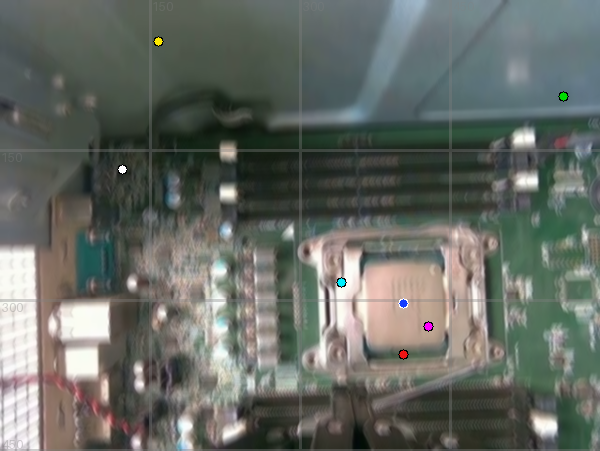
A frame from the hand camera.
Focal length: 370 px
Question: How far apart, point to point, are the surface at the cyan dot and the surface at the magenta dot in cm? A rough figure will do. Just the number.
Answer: 5

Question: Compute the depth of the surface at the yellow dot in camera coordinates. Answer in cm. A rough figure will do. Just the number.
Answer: 12

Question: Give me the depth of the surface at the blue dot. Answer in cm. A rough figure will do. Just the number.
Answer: 18

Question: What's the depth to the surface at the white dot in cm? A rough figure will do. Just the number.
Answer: 20

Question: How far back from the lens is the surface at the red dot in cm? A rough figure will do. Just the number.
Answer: 19

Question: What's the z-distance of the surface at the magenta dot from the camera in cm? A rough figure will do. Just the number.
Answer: 18

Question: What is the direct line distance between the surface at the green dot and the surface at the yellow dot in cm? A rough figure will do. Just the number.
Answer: 17

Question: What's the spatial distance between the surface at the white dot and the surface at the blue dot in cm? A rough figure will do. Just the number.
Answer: 16

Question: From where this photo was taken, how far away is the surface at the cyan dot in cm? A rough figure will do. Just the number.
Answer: 19

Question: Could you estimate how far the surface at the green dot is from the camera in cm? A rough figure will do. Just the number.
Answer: 17

